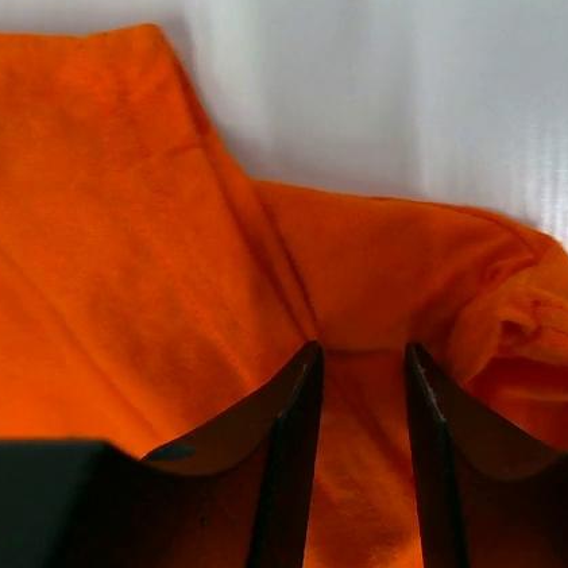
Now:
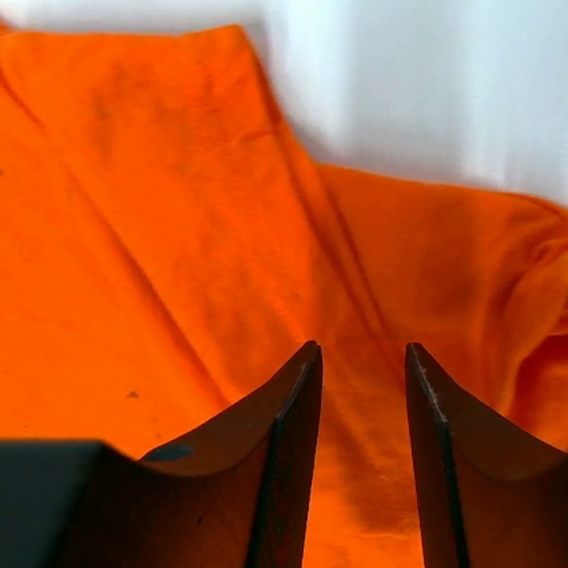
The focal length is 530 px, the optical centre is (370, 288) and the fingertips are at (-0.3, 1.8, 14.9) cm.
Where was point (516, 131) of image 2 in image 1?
[463, 141]
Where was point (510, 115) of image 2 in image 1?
[457, 123]
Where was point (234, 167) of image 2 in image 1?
[157, 187]
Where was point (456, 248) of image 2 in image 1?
[406, 270]
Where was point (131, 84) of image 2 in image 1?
[28, 92]
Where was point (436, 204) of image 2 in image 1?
[386, 221]
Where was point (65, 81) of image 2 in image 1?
out of view
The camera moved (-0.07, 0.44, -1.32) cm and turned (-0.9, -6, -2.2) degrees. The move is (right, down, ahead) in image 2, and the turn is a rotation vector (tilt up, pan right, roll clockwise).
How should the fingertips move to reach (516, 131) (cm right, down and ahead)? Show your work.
Match in image 1: (463, 141)
Lens distortion: small
Without the rotation = (463, 141) rotated by (0.9, 6, 2.2) degrees = (528, 133)
Parallax in x = 528 − 516 = 12 px
Pixels from centre = 528 − 370 = 158 px
Depth = (focal length × move right − pixels from centre × move ahead) / parallax = (530 × (-0.07) − 158 × (-1.32)) / 12 = (-37.1 − (-208.56)) / 12 = 171.46 / 12 = 14.3 cm
Right of the camera = (x − centre x) × depth / focal length = (516 − 370) × 14.3 / 530 = 3.9 cm
Down from the camera = (y − centre y) × depth / focal length = (131 − 288) × 14.3 / 530 = -4.2 cm
Offset = (right, down, depth) − fingertips = (3.9, -4.2, 14.3) − (-0.3, 1.8, 14.9) = (4.2, -6.0, -0.6) cm
Between the fingers? no
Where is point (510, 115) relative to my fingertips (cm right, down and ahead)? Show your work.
Match in image 1: (457, 123)
Lens distortion: small
Without the rotation = (457, 123) rotated by (0.9, 6, 2.2) degrees = (522, 114)
Parallax in x = 522 − 510 = 12 px
Pixels from centre = 522 − 370 = 152 px
Depth = (focal length × move right − pixels from centre × move ahead) / parallax = (530 × (-0.07) − 152 × (-1.32)) / 12 = (-37.1 − (-200.64)) / 12 = 163.54 / 12 = 13.6 cm
Right of the camera = (x − centre x) × depth / focal length = (510 − 370) × 13.6 / 530 = 3.6 cm
Down from the camera = (y − centre y) × depth / focal length = (115 − 288) × 13.6 / 530 = -4.4 cm
Offset = (right, down, depth) − fingertips = (3.6, -4.4, 13.6) − (-0.3, 1.8, 14.9) = (3.9, -6.2, -1.3) cm
Between the fingers? no
